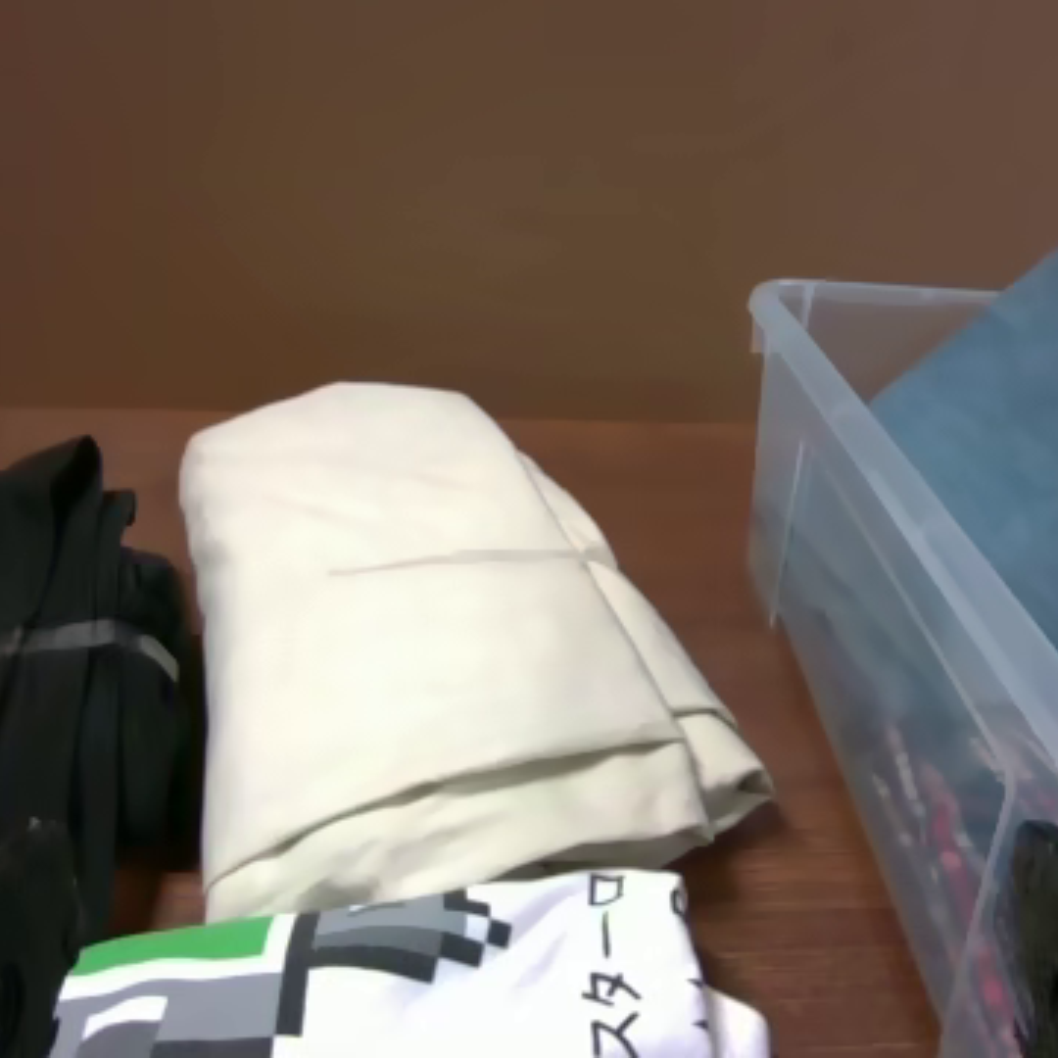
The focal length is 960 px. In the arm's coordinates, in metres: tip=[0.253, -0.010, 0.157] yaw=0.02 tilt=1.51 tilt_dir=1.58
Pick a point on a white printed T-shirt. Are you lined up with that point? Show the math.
White printed T-shirt: at (398, 985)
Spot straight below the gripper: below the image
Offset right in the image ~ -0.025 m
Offset up in the image ~ 0.080 m
Image right, in the arm's axes = (cos(yaw), sin(yaw)) = (cos(0.02), sin(0.02)) = (1.000, 0.020)
Image up, in the arm's axes = (-sin(yaw), cos(yaw)) = (-0.020, 1.000)
Move = offset right * image right + offset up * image up = -0.025 * (1.000, 0.020) + 0.080 * (-0.020, 1.000) = (-0.027, 0.080) m
New position = tip + move = (0.253, -0.010) + (-0.027, 0.080) = (0.226, 0.070) m
Distance to move = sqrt((-0.027)**2 + 0.080**2) = 0.084 m
Lined up (within 0.02 m)? 0.084 >= 0.02, so no
